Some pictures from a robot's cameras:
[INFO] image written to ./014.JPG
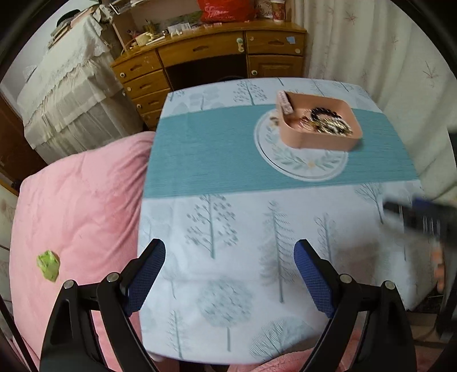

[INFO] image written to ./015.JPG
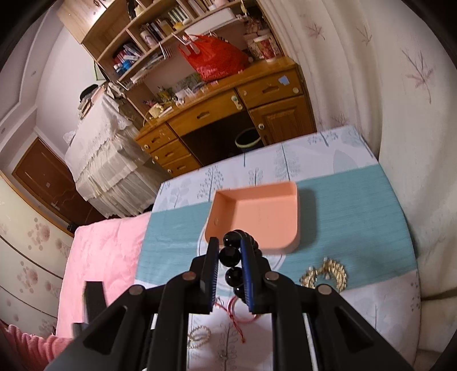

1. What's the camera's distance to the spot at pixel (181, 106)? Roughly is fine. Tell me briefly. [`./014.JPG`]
42 cm or so.
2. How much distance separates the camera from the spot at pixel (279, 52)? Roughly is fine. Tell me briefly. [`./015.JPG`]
Approximately 76 cm.
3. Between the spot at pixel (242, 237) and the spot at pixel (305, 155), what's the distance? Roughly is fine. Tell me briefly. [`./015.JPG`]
I get 33 cm.
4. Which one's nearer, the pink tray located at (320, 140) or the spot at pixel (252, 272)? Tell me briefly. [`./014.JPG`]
It's the spot at pixel (252, 272).
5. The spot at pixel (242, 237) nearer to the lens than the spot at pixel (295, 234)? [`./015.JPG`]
yes
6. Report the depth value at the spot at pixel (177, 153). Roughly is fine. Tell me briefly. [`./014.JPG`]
Roughly 35 cm from the viewpoint.
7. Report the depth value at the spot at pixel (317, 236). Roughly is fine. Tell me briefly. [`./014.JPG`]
Estimated at 25 cm.
